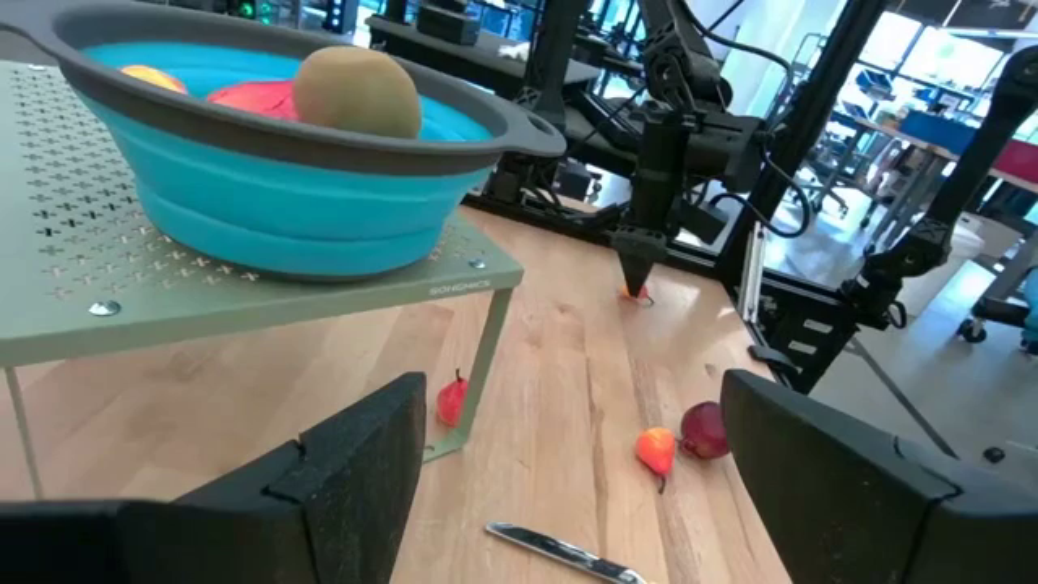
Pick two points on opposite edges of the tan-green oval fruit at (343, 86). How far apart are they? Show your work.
True span ≈ 5.4 cm
Endpoints: (294, 79), (419, 99)
Apparent span = √((419 - 294)² + (99 - 79)²) = 127 px
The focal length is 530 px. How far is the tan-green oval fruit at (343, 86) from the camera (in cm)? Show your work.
Distance from the camera = focal length · true span / apparent span = 530 · 5.4 / 127 = 22.5 cm
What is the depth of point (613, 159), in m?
1.137
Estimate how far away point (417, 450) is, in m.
0.098
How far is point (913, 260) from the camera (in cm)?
76.3
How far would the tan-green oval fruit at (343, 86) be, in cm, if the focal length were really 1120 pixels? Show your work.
Distance from the camera = focal length · true span / apparent span = 1120 · 5.4 / 127 = 47.6 cm
